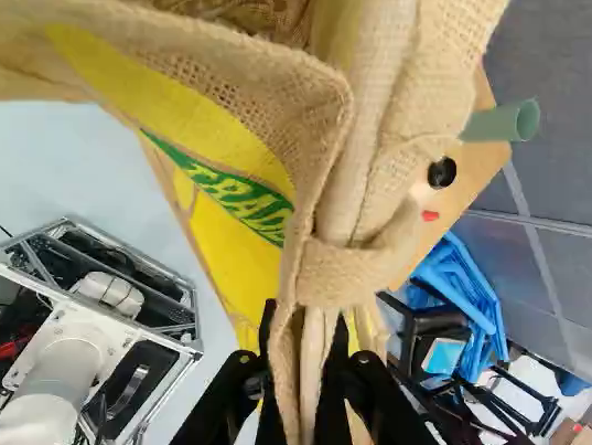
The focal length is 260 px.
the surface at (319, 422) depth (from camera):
9 cm
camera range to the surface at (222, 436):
10 cm
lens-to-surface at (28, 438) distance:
38 cm
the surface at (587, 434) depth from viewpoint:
326 cm
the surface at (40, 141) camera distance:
90 cm
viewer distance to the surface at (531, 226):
106 cm
